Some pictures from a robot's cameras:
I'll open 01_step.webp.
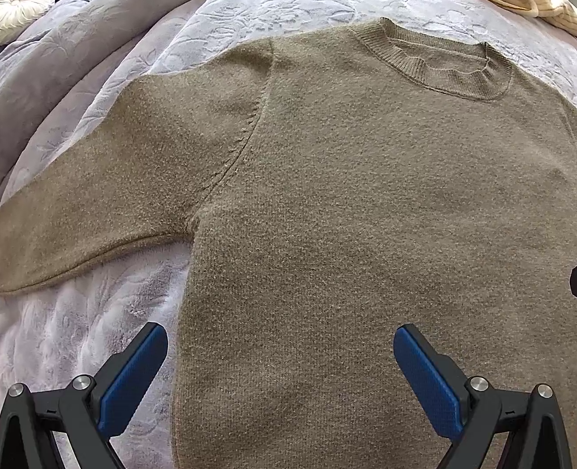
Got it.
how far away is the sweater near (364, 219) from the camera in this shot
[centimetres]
Approximately 23.8 cm.
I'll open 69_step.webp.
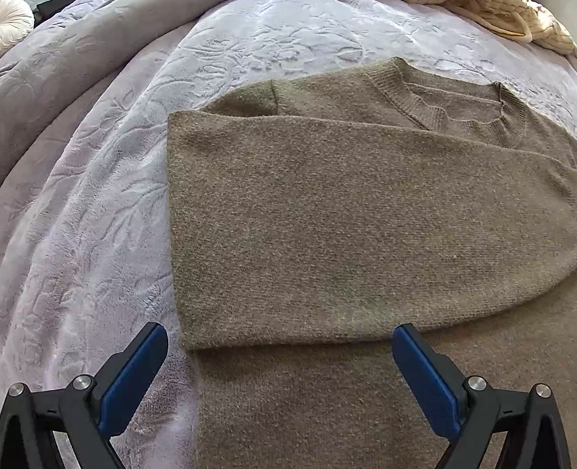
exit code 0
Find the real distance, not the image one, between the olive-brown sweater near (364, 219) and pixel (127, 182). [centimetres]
Just about 17.1 cm.
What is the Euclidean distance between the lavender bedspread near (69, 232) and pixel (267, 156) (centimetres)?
It's about 16.6 cm.
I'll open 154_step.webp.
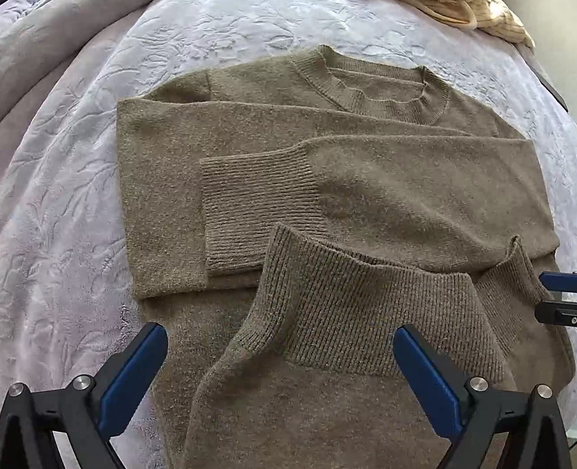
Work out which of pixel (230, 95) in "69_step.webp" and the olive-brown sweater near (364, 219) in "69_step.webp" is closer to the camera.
The olive-brown sweater near (364, 219) in "69_step.webp", by the look of it.
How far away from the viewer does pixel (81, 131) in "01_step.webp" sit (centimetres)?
Around 31.3 cm.
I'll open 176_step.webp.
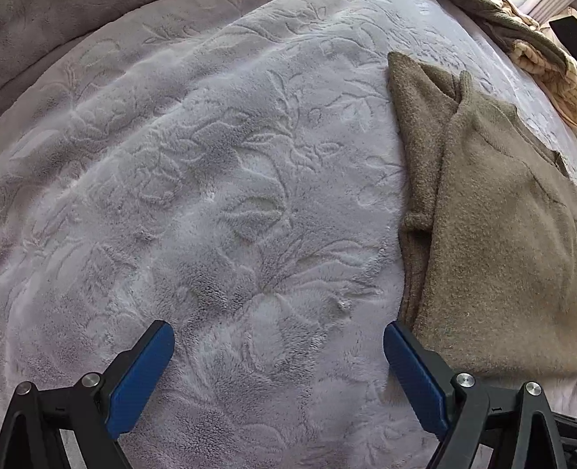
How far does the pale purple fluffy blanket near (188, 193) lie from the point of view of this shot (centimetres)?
It's 15.2 cm away.
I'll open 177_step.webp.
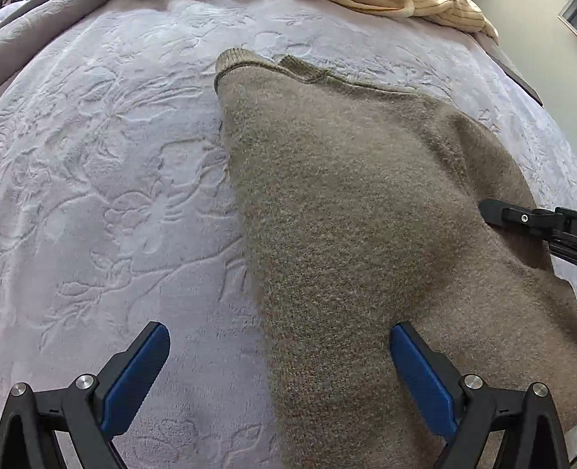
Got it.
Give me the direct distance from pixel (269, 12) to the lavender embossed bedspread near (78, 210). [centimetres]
Roughly 29.1 cm.
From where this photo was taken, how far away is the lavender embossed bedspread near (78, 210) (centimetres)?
Looks like 14.4 cm.
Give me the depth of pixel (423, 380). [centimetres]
The depth is 7.7 cm.
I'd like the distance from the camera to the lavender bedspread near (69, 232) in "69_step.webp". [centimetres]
I'd estimate 16.5 cm.
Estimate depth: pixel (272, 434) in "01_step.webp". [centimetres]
Somewhere near 18.9 cm.
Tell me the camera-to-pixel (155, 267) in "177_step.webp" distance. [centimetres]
It's 14.6 cm away.
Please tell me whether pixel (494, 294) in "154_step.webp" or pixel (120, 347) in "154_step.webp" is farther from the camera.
Probably pixel (494, 294) in "154_step.webp".
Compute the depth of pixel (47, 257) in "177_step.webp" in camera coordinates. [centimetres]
About 13.1 cm.
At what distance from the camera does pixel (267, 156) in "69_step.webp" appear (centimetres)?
Around 17.0 cm.
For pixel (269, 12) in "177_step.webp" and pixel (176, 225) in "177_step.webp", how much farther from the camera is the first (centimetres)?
Something like 8.7 cm.
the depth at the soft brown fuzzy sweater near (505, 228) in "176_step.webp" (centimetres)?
Approximately 17.6 cm.
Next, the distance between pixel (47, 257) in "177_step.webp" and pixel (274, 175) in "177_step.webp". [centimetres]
approx 16.3 cm
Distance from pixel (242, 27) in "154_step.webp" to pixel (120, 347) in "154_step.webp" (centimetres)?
33.8 cm or so.
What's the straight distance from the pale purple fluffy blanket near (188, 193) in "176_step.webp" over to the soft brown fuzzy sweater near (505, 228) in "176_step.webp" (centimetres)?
My estimate is 24.3 cm.
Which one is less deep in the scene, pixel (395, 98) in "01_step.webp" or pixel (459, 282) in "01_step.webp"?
That's pixel (459, 282) in "01_step.webp".
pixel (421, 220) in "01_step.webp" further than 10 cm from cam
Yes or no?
yes
